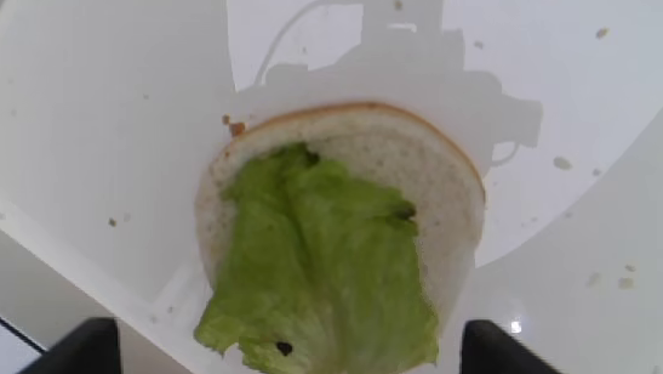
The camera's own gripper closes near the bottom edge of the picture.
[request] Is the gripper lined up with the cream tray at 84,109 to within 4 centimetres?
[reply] no
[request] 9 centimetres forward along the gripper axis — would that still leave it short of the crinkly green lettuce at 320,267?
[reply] no
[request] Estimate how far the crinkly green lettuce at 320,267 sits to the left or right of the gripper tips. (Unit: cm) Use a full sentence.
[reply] Relative to the jaws, the side-to-side position of the crinkly green lettuce at 320,267 is 0.9 centimetres to the right.
